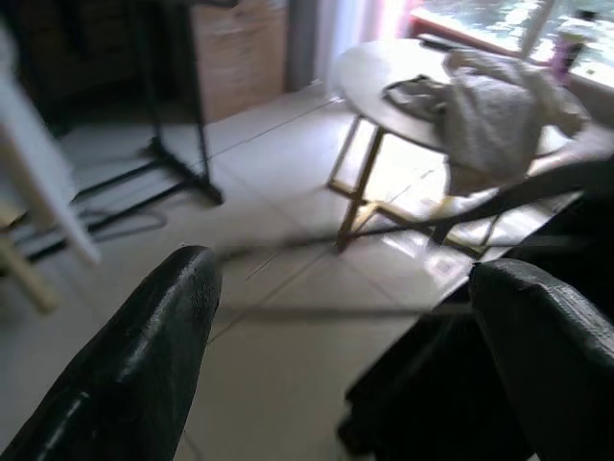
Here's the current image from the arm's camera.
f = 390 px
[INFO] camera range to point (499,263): 0.095 m
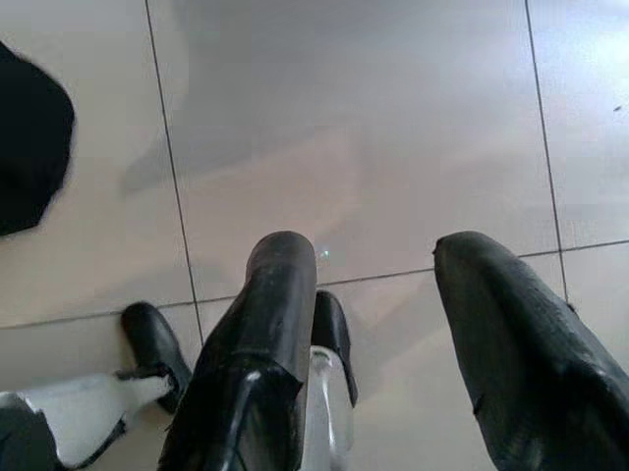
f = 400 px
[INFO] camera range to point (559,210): 0.581 m
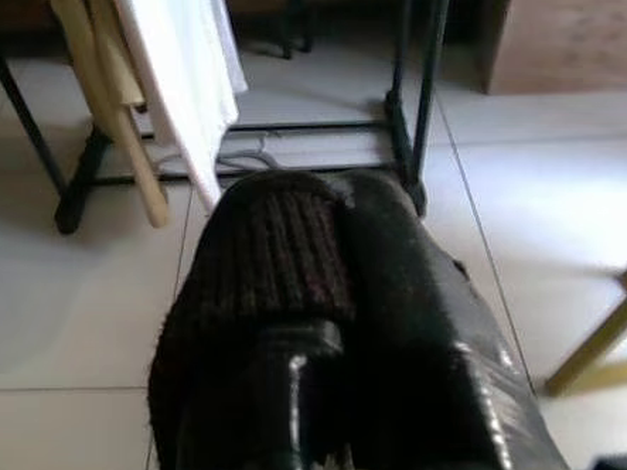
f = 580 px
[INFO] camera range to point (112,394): 0.833 m
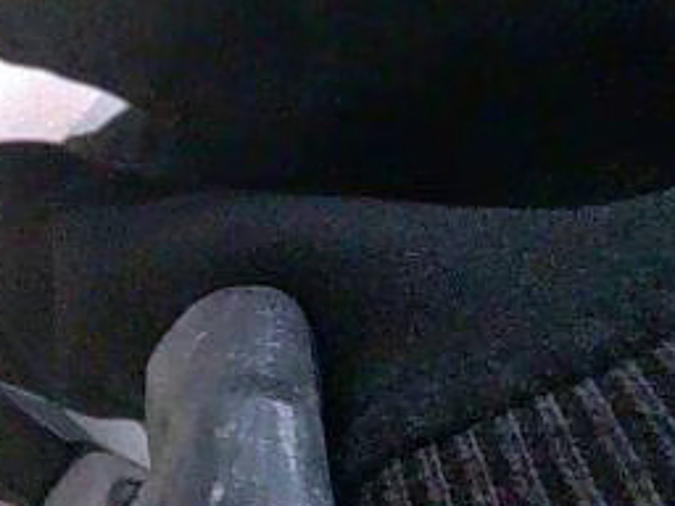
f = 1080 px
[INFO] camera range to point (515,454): 0.070 m
